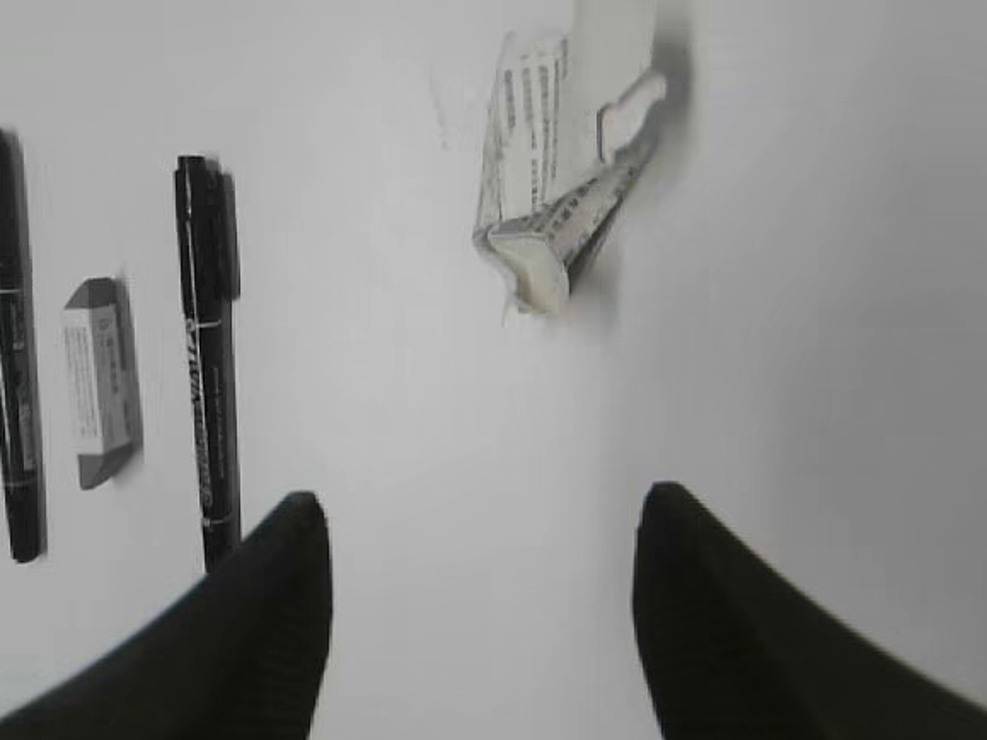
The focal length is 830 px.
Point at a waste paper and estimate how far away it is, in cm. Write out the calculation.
Location: (568, 171)
Opposite edges: (484, 139), (646, 166)
Size in pixels = √((646 - 484)² + (166 - 139)²) = 164 px
Real size ≈ 4.6 cm
Depth = focal length · real size / size in pixels = 830 · 4.6 / 164 = 23.3 cm
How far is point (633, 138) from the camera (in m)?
0.229
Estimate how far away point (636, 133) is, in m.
0.223
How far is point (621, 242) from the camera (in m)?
0.238
